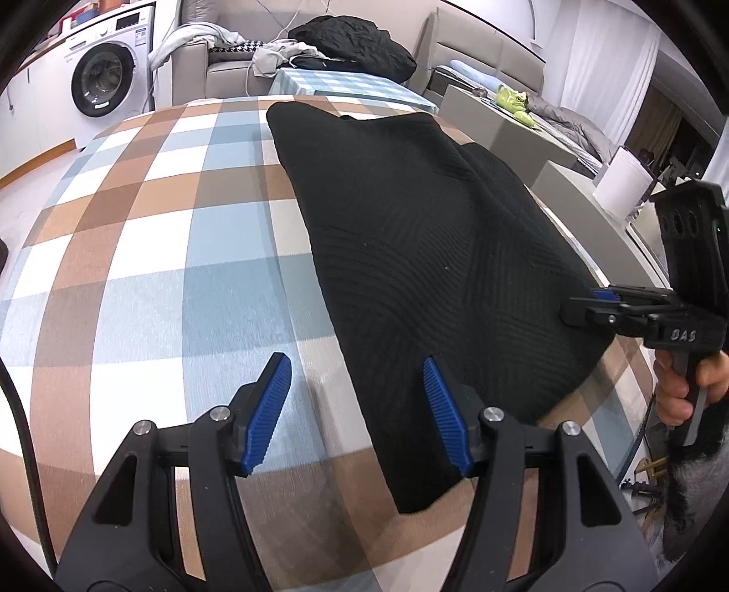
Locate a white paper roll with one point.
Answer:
(622, 186)

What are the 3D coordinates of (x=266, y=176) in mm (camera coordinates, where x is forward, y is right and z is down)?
(271, -93, -121)

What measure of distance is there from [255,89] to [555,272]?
176.3cm

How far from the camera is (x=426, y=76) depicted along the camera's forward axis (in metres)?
2.023

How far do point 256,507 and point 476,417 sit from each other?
0.118 meters

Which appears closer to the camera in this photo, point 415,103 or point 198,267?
point 198,267

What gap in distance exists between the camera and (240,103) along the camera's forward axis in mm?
416

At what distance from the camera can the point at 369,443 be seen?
0.141 metres

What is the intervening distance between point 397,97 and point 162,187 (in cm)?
121.7

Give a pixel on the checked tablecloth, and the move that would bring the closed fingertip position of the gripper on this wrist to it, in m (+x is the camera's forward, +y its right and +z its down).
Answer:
(151, 254), offset (0.052, -0.163, -0.064)

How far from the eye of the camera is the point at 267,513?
105 mm

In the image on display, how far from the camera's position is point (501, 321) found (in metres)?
0.179

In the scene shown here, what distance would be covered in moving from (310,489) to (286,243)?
0.176 meters

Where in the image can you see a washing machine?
(105, 77)

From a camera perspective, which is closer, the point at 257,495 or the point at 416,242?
the point at 257,495

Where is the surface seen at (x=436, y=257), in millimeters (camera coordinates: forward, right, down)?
(192, 58, -23)

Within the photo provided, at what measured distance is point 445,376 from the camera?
100 millimetres

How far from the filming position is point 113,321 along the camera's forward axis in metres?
0.142

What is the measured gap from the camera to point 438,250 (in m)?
0.197

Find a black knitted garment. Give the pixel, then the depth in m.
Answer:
(423, 237), 0.198 m
